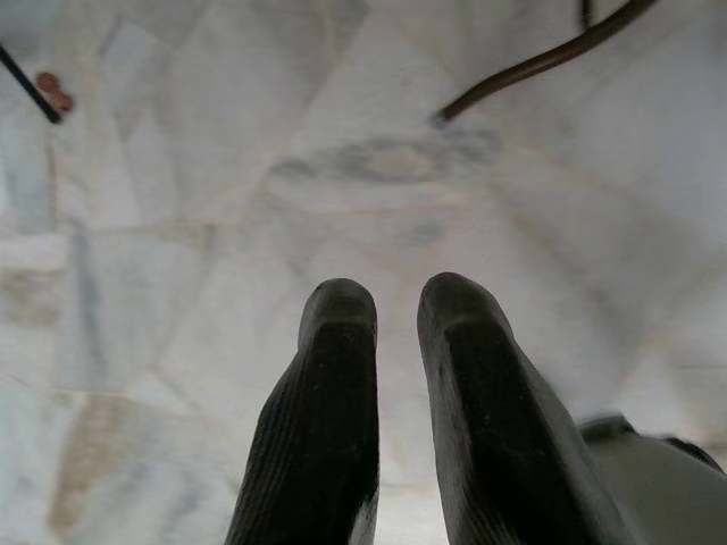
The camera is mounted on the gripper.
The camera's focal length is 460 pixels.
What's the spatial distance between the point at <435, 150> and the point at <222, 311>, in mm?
450
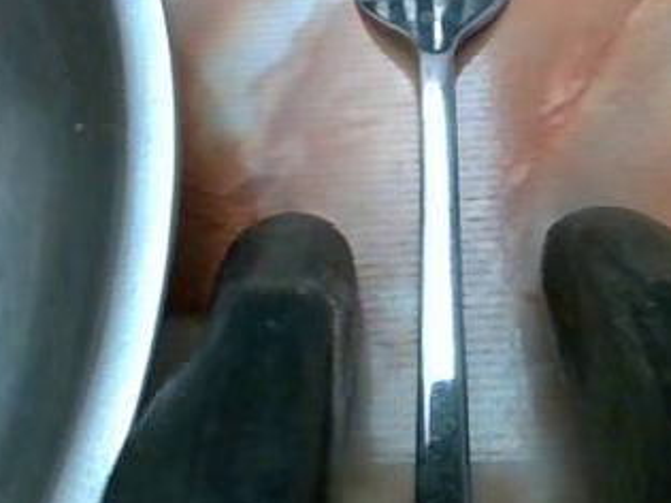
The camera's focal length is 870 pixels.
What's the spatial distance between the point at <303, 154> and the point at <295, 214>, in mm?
11
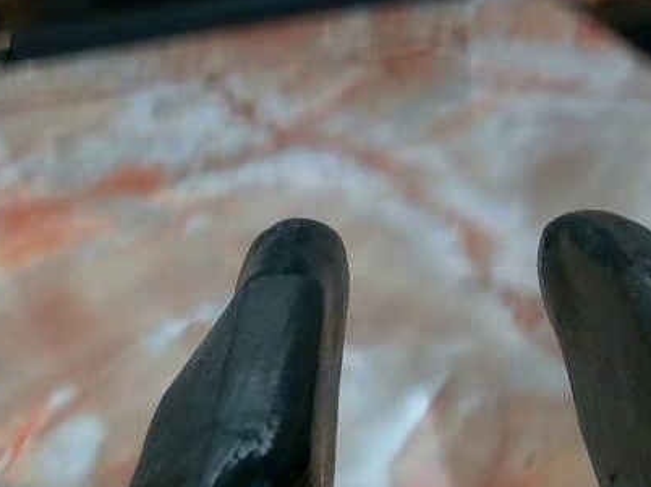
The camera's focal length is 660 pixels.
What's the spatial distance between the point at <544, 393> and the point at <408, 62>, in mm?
403
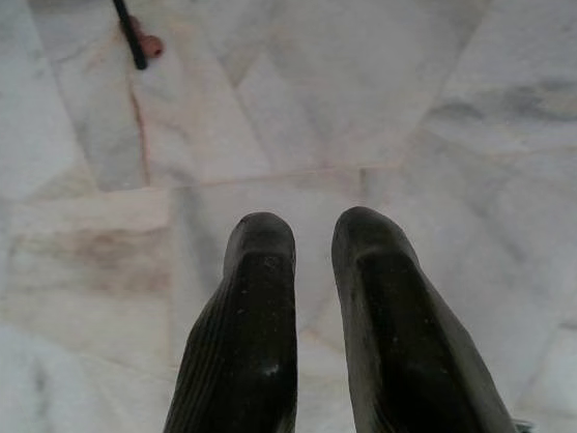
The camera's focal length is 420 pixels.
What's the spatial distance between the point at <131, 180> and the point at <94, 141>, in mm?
116
